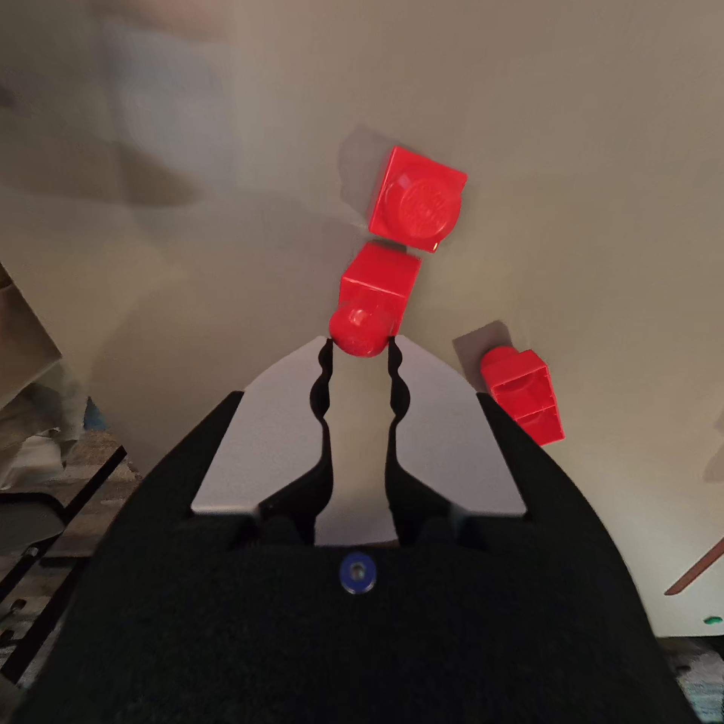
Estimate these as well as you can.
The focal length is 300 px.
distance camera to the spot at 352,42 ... 4.9 in
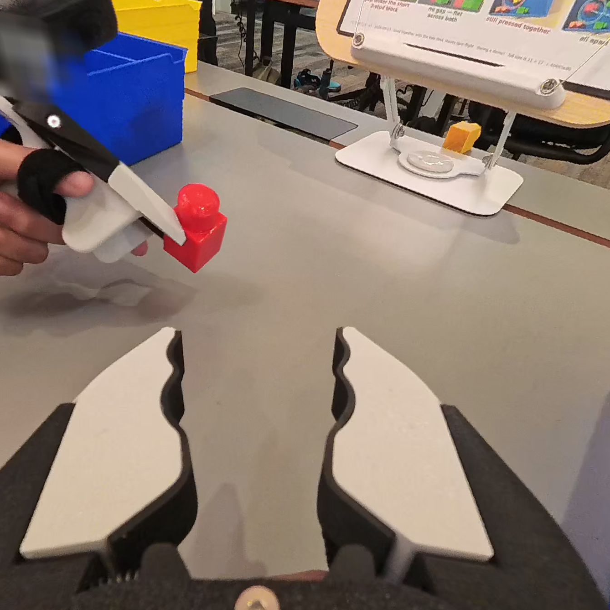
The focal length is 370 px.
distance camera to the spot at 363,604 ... 1.8 in
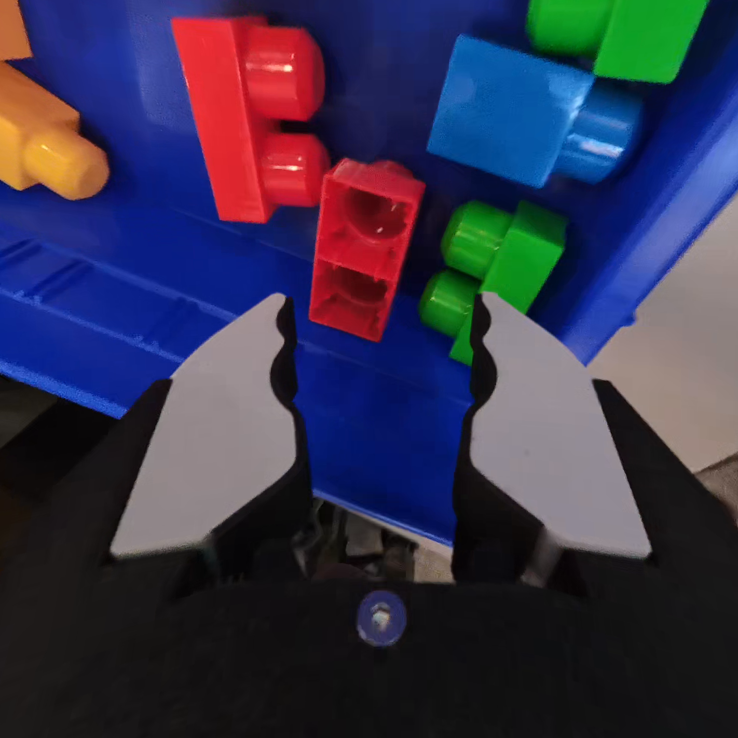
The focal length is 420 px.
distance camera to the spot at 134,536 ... 2.6 in
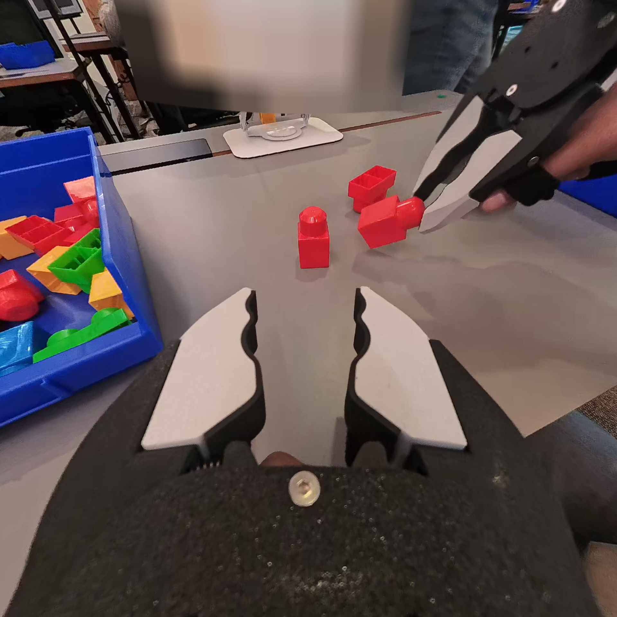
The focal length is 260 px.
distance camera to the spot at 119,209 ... 10.5 in
